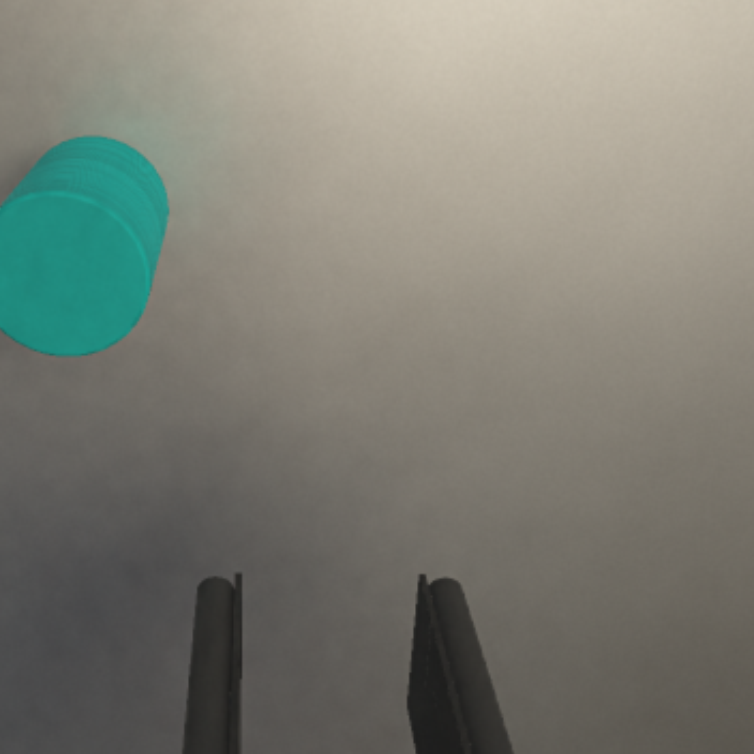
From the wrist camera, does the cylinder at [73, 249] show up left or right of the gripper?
Left

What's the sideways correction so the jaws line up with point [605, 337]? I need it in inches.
2.1 inches right

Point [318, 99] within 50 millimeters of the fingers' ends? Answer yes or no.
No

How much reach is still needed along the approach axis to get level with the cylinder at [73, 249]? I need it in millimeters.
22 millimeters

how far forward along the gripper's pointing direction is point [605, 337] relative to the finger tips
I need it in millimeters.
57 millimeters

